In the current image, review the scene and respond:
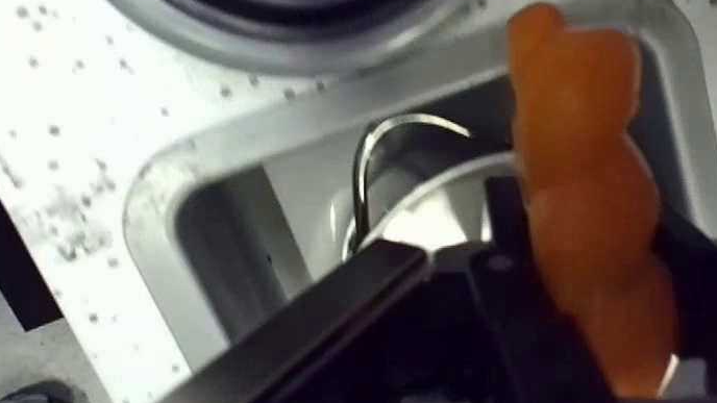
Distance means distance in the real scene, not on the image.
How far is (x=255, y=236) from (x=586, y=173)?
0.556 ft

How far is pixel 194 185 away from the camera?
23.9cm

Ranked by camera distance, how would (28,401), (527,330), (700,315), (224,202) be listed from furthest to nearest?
(28,401) → (224,202) → (700,315) → (527,330)

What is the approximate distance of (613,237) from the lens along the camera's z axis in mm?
119

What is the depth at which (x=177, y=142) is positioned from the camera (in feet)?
0.78

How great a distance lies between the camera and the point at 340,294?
0.377 feet

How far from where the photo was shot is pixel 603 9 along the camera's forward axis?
0.23 metres

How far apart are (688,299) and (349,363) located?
6.1 centimetres

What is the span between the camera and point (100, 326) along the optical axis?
0.831 feet

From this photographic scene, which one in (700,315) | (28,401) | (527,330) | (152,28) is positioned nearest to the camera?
(527,330)

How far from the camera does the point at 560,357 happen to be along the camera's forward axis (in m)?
0.09

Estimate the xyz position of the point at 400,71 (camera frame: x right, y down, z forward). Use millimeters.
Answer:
(13, -39, 229)

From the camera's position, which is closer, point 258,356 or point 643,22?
point 258,356

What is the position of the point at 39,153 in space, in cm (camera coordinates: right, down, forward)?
(-9.1, -1.4, 23.3)

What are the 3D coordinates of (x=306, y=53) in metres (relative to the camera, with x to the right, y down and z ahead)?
(-0.015, -0.043, 0.221)

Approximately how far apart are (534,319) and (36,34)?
175mm

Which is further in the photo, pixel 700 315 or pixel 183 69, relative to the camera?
pixel 183 69

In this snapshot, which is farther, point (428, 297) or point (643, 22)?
point (643, 22)

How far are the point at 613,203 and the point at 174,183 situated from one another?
0.15 meters

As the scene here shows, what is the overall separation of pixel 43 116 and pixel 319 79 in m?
0.08

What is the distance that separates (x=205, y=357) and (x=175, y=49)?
9.9 centimetres

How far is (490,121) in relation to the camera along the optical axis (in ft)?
0.82

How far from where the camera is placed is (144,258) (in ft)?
0.80
